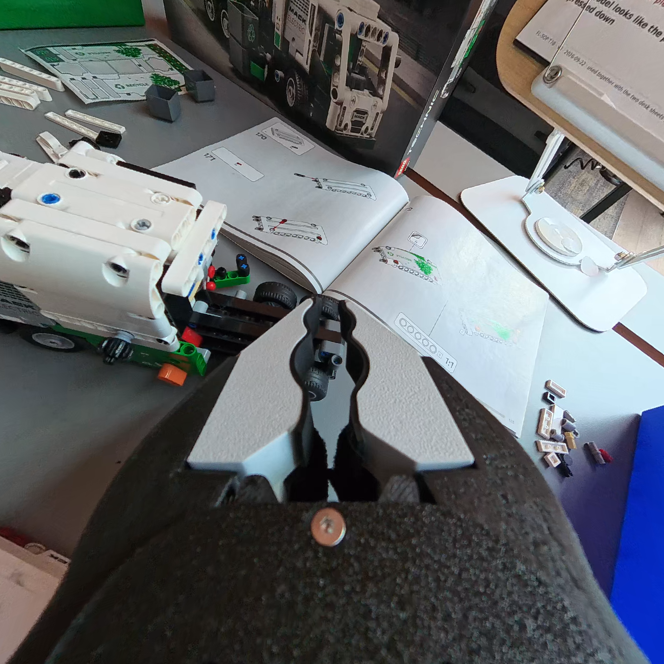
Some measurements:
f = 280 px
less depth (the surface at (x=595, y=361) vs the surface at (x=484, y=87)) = surface at (x=595, y=361)
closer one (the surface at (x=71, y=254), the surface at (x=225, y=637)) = surface at (x=225, y=637)
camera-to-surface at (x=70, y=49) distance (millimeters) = 304
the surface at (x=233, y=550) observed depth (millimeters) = 47
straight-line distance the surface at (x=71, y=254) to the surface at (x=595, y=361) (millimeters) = 393
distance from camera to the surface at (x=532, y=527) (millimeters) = 53
